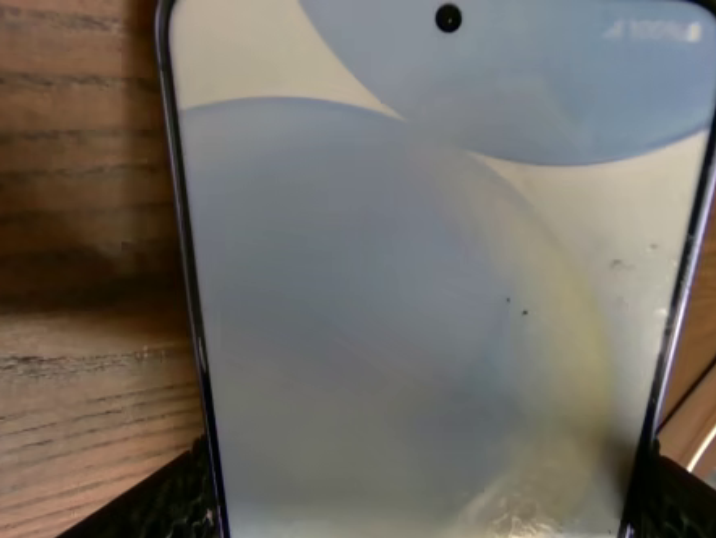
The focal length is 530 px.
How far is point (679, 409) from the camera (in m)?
0.42
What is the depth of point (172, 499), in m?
0.08
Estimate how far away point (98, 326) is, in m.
0.10
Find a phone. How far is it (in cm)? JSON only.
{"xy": [444, 156], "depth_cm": 6.7}
